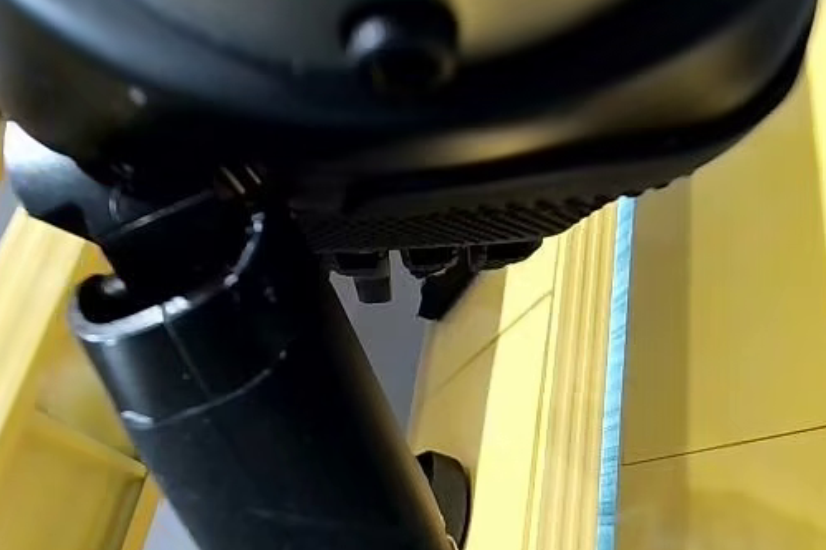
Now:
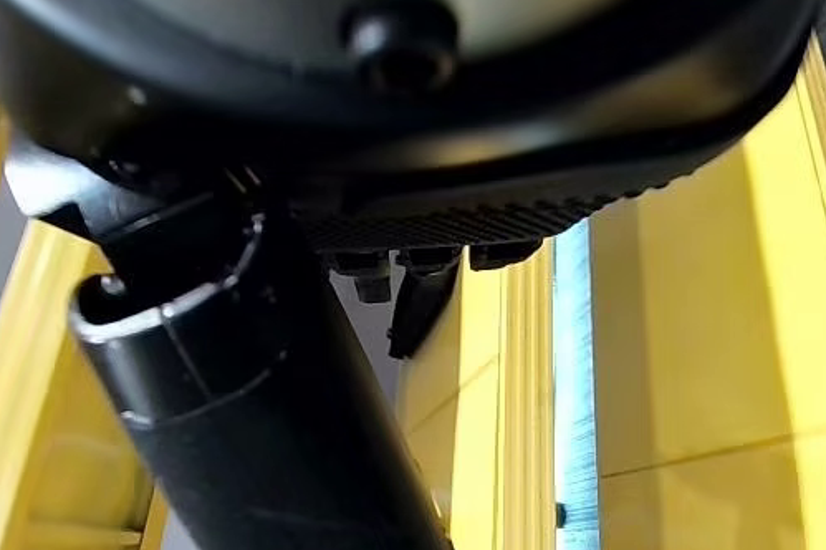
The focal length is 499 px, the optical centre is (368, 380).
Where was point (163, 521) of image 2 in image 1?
hidden
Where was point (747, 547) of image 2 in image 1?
[779, 540]
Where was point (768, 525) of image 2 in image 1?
[805, 518]
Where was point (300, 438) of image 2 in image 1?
on the gripper
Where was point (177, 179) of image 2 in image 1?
on the gripper
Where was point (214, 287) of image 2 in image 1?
on the gripper
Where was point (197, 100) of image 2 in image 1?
on the gripper
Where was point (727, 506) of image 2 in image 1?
[760, 498]
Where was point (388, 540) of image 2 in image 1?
on the gripper
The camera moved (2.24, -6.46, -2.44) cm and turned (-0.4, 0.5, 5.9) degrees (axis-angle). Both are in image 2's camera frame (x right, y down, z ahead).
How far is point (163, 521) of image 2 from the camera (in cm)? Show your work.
Same point in image 1: hidden, so can't triangulate
Depth by eye ≈ 66.2 cm
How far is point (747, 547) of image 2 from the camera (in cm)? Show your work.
Same point in image 1: (779, 540)
Lens distortion: small
Corrected for the turn = (779, 540) rotated by (0.4, -0.5, -5.9) degrees = (785, 493)
Shift in y = 493 − 547 = -54 px
Pixels from centre = 493 − 380 = 113 px
Depth = (focal length × move down − pixels from centre × move ahead) / shift = (499 × (-6.46) − 113 × (-2.44)) / (-54) = (-3223.54 − (-275.72)) / (-54) = -2947.82 / (-54) = 54.6 cm
